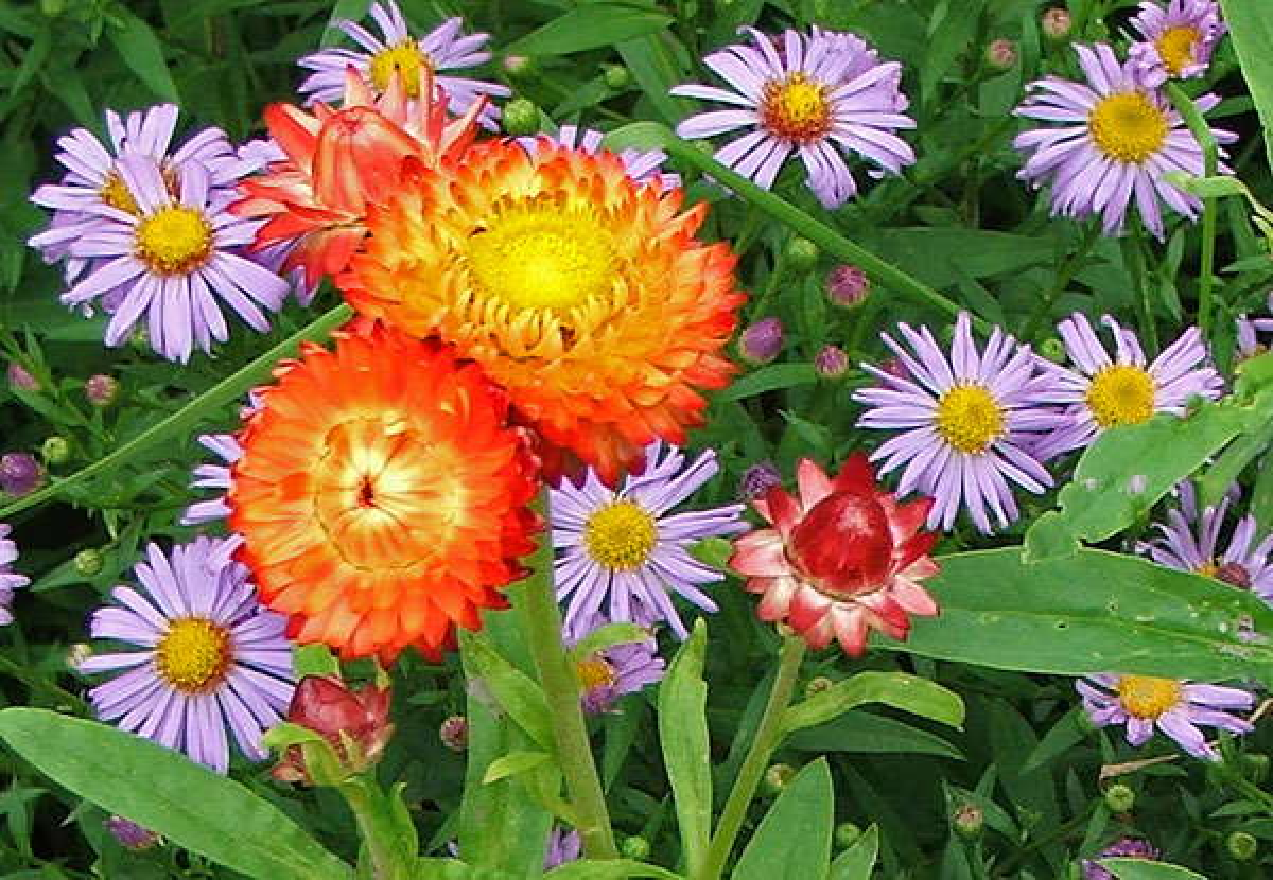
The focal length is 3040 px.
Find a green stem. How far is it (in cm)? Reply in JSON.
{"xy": [563, 702], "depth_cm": 41.9}
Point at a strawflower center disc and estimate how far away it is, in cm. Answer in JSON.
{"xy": [542, 255], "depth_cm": 37.9}
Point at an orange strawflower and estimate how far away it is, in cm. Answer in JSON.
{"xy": [559, 293], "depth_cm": 37.7}
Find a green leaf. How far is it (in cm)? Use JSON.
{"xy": [881, 694], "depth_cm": 41.2}
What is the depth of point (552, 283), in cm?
37.7
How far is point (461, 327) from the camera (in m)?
0.371
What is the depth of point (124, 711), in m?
0.555
